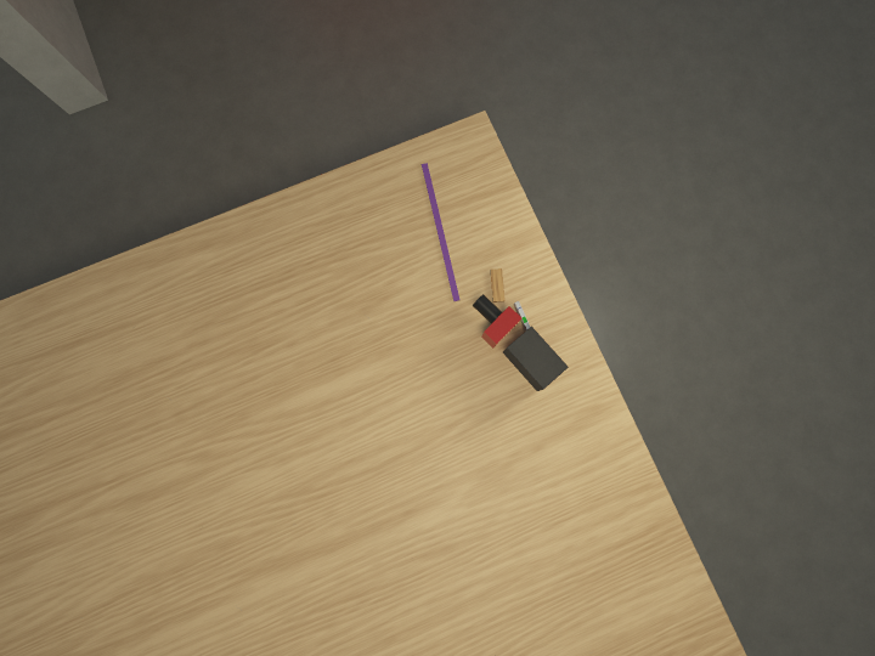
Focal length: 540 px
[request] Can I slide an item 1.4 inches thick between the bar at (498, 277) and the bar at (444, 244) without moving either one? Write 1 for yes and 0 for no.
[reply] 1
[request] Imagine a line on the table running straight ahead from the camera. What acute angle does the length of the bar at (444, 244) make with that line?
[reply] around 12°
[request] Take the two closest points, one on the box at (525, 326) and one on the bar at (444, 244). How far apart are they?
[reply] around 3.8 inches
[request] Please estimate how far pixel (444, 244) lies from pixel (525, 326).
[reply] around 8.3 inches
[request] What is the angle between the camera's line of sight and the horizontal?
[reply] around 80°
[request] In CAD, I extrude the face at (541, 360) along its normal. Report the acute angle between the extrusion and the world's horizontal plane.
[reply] around 90°
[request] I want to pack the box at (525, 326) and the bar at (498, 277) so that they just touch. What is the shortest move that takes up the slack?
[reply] around 0.7 inches
